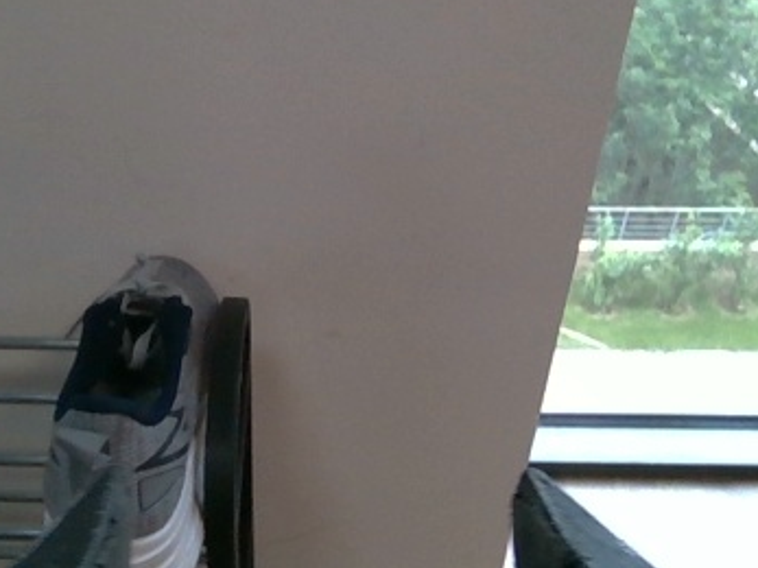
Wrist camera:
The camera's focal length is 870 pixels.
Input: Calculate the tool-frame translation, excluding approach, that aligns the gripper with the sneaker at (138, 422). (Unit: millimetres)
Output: It's 60 mm left and 177 mm down in the gripper's frame.
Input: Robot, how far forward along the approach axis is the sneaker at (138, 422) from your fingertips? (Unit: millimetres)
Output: Around 239 mm to go.
